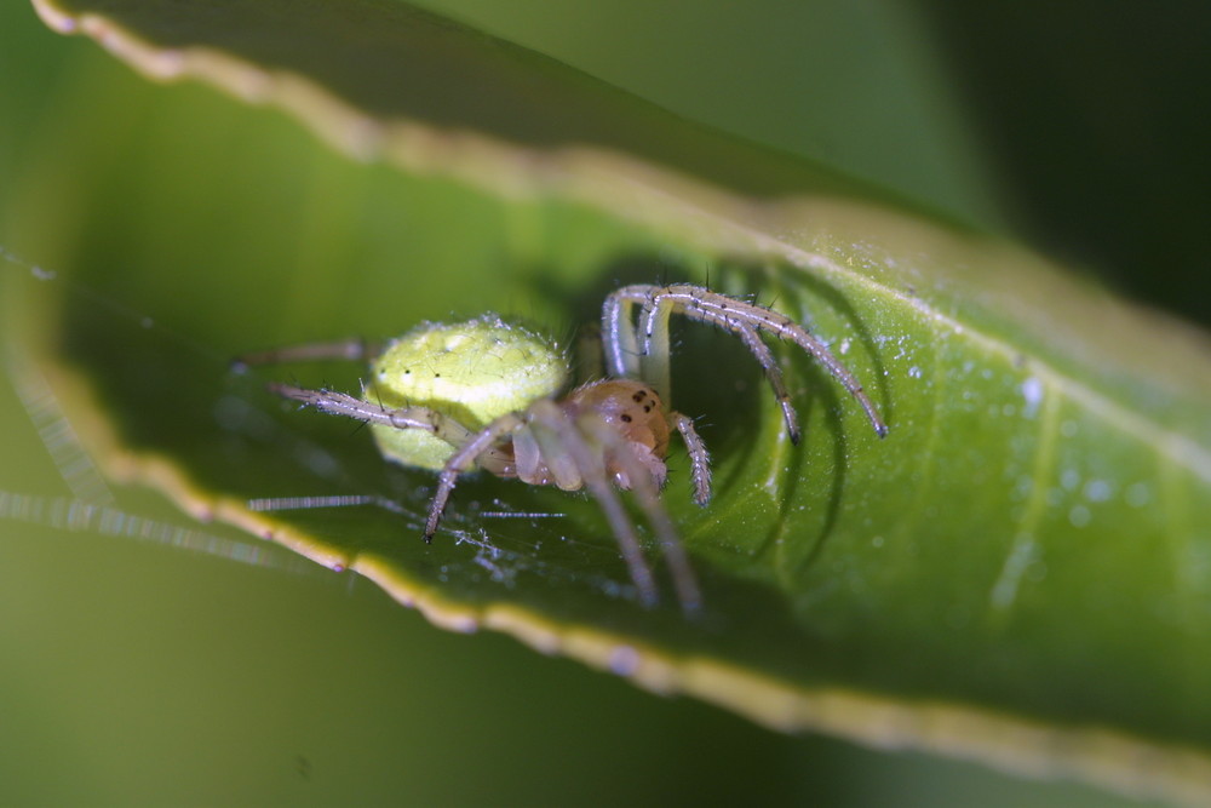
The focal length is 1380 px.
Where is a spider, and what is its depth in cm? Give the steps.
Location: (547, 419)
Edge pixels: (237, 366), (877, 414)
Span in pixels = √((877 - 237)² + (414 - 366)²) = 642 px
Physical span ≈ 1.4 cm
Distance = focal length × physical span / span in pixels = 1380 × 1.4 / 642 = 3.0 cm
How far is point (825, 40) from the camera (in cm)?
3.6
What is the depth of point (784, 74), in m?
0.036
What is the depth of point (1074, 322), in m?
0.022
